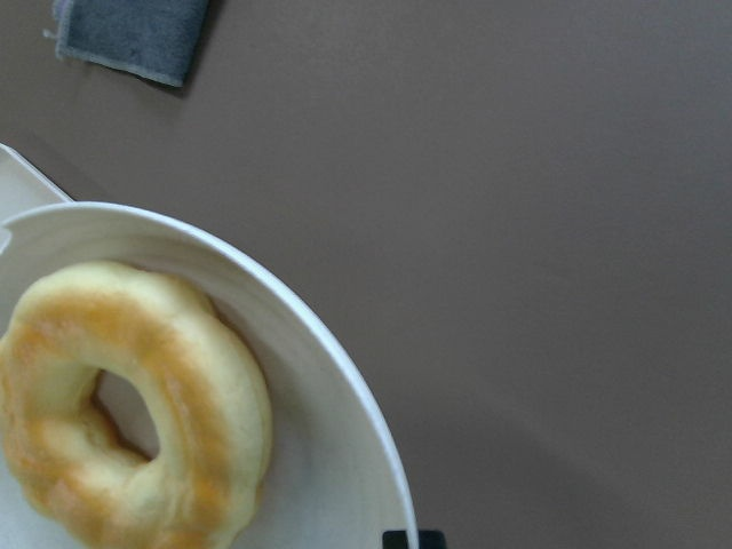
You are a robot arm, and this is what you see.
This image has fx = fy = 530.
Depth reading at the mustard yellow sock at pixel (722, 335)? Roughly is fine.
This photo doesn't show any mustard yellow sock.
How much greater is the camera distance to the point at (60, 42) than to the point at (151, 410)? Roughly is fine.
Looks like 8 inches.
